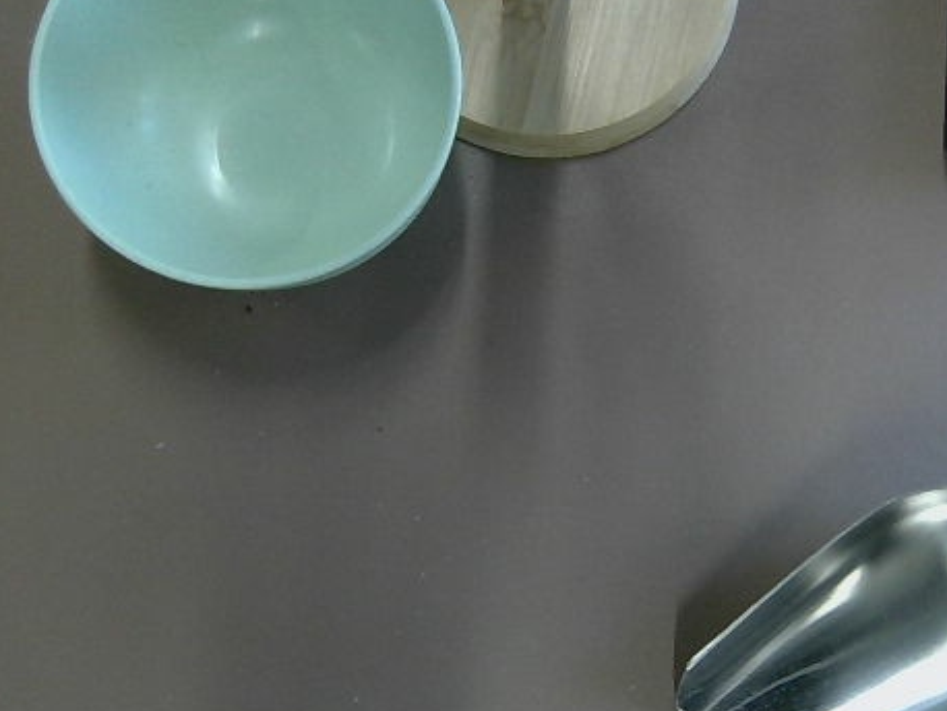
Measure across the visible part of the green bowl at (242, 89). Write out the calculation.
Actual span ≈ 15.5 cm
Edge pixels: (29, 101), (460, 101)
Apparent span = 460 − 29 = 431 px
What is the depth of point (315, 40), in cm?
39.8
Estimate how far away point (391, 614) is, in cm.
37.8
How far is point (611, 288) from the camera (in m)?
0.398
